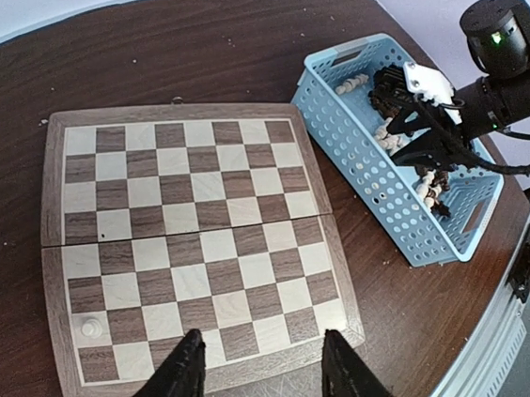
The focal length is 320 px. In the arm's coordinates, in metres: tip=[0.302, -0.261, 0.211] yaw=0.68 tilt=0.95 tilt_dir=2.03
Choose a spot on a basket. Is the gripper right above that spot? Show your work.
Basket: pixel (366, 162)
Where the gripper would land: (199, 336)
Offset right in the image ≈ 0.163 m
Offset up in the image ≈ 0.183 m
Image right, in the arm's axes = (cos(yaw), sin(yaw)) = (cos(0.68), sin(0.68)) = (0.778, 0.629)
Image up, in the arm's axes = (-sin(yaw), cos(yaw)) = (-0.629, 0.778)
Move = offset right × image right + offset up × image up = 0.163 × (0.778, 0.629) + 0.183 × (-0.629, 0.778) = (0.012, 0.245) m
New position = tip + move = (0.302, -0.261) + (0.012, 0.245) = (0.314, -0.016) m
Length of the move = √(0.012² + 0.245²) = 0.245 m
Lined up (within 0.02 m)? 0.245 ≥ 0.02, so no
